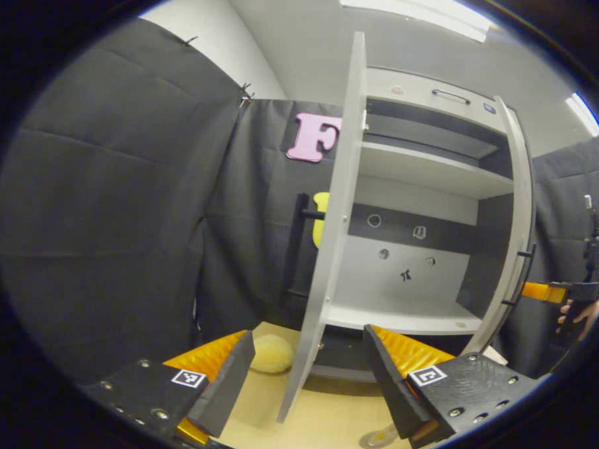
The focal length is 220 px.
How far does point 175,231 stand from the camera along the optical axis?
79.5 cm

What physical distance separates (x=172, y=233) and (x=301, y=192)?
24.97 inches

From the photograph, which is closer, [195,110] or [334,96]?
[195,110]

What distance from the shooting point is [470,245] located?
1.879 ft

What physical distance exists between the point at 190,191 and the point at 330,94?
244.9cm

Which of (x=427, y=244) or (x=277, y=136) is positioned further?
(x=277, y=136)

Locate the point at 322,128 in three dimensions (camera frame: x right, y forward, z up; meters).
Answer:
(0.122, 1.047, 0.603)

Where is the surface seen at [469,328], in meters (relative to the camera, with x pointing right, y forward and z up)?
(0.481, 0.380, -0.339)

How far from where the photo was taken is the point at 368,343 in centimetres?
12.6

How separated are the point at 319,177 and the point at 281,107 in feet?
1.906

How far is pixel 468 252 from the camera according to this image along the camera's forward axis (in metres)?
0.576

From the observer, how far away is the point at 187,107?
729mm

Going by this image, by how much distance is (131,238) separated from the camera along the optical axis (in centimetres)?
60.5

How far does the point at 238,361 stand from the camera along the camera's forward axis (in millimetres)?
102

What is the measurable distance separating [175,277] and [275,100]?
48.85 inches

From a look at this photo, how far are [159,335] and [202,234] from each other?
616 mm

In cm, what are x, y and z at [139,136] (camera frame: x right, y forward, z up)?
(-61.4, 56.3, 37.9)

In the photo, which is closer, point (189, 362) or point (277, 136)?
point (189, 362)

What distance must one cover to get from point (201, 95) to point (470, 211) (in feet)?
4.329

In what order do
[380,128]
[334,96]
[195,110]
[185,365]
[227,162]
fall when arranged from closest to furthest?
[185,365], [380,128], [195,110], [227,162], [334,96]

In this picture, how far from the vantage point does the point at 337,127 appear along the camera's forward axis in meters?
1.032

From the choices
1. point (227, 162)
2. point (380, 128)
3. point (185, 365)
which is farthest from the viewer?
point (227, 162)

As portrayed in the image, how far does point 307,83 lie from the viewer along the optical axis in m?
2.133
